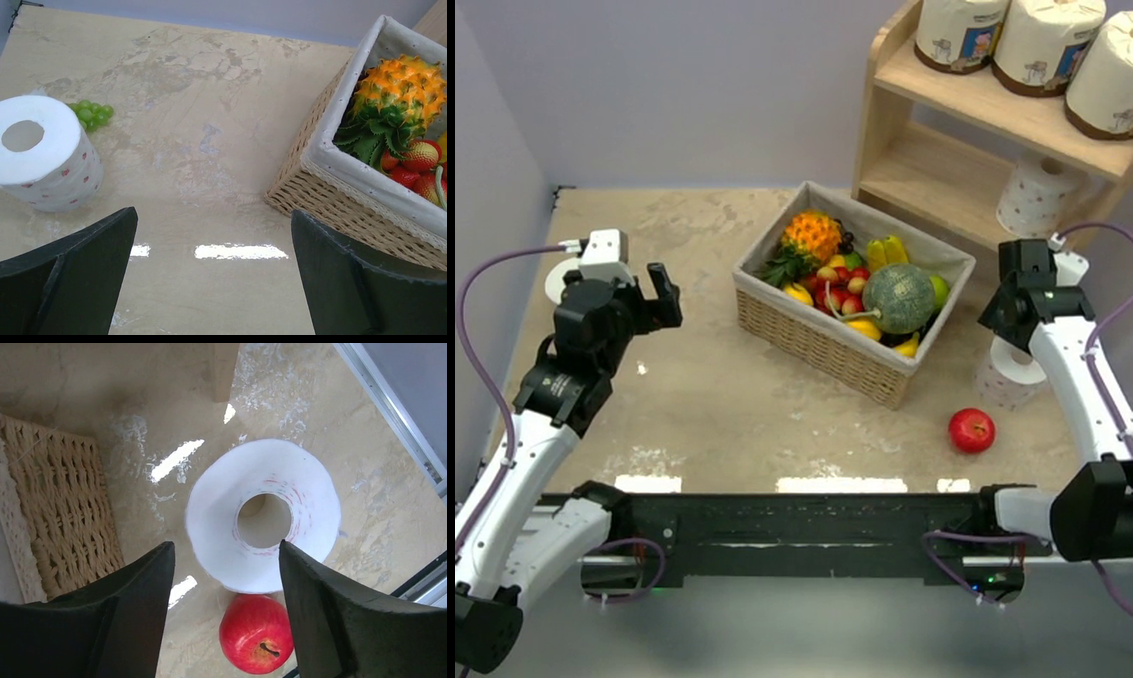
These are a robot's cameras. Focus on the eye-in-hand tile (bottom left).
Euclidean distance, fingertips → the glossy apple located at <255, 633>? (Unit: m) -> My estimate: 0.143 meters.
